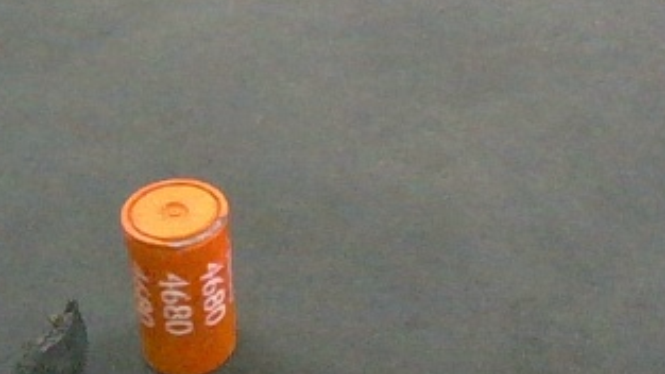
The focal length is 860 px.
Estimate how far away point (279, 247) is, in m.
0.477
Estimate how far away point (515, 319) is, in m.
0.432
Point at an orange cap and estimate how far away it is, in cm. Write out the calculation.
Pixel: (177, 279)
Edges: (134, 285), (233, 272)
Apparent span = √((233 − 134)² + (285 − 272)²) = 100 px
Actual span ≈ 4.3 cm
Depth = focal length × actual span / apparent span = 860 × 4.3 / 100 = 37.0 cm
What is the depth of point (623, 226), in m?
0.506
